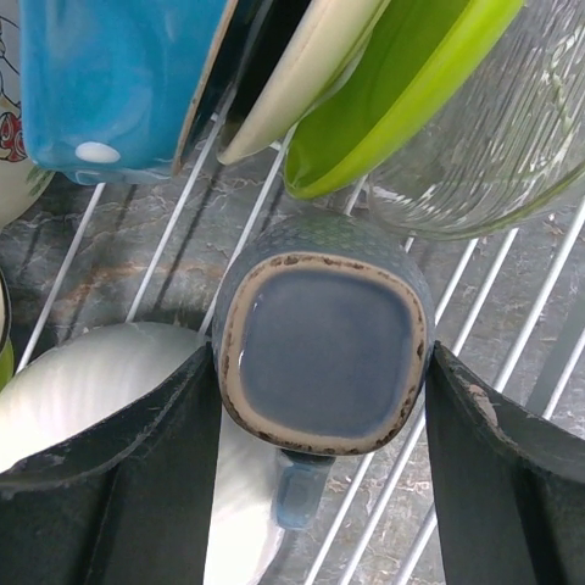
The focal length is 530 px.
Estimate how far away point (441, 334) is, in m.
0.24
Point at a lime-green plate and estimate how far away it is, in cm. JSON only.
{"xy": [433, 37], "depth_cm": 10.3}
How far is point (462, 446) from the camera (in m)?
0.08
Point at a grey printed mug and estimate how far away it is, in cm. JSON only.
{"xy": [322, 328], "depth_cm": 11.5}
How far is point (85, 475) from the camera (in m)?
0.06
